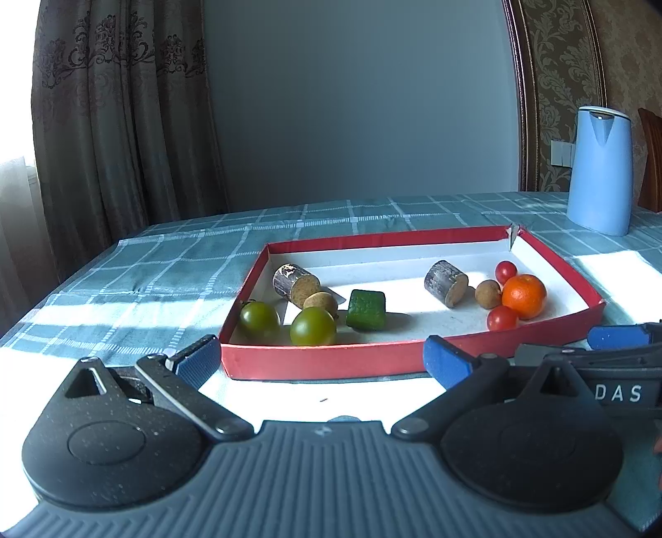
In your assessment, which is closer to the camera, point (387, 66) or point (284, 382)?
point (284, 382)

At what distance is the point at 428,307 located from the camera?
0.884 feet

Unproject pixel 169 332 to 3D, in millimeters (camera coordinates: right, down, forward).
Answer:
(-149, 68, 269)

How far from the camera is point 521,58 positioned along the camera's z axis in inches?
27.76

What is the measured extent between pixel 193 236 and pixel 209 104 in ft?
3.087

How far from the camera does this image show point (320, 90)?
105.7cm

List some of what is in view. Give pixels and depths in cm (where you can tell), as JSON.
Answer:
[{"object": "shallow red box", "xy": [323, 360], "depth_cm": 19.2}, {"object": "green chunk", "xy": [365, 309], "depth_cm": 23.3}, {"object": "tall light-blue jug", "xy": [599, 170]}, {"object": "longan", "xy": [488, 294], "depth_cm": 24.6}]

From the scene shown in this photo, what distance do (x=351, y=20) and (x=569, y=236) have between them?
105.6 centimetres

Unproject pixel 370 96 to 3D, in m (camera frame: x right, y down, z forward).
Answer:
(0.178, -0.612, 1.020)

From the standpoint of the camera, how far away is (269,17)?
0.963 m

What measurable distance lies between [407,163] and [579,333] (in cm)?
101.2

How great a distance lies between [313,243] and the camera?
0.362m

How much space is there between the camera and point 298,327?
0.219 meters

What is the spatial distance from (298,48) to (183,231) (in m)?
0.922

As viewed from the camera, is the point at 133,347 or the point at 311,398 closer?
the point at 311,398

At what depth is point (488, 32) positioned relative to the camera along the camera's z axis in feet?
2.521

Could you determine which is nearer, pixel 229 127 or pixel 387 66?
pixel 387 66

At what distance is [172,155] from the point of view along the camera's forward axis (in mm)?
1067
